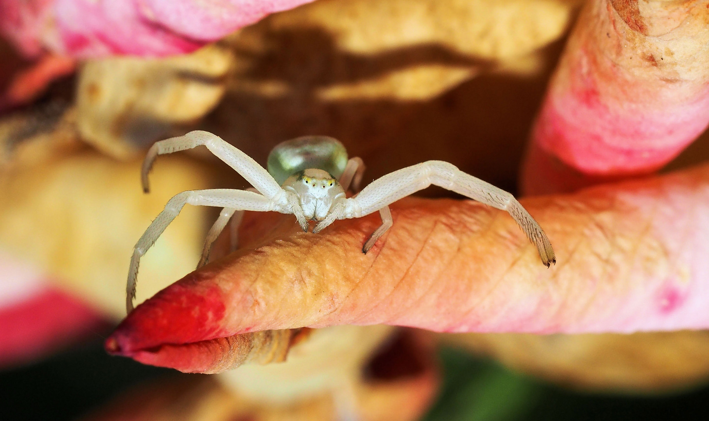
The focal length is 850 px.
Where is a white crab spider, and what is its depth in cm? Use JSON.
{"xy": [313, 191], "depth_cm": 3.8}
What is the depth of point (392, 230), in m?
0.034
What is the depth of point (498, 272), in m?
0.035
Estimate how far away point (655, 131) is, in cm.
3.7
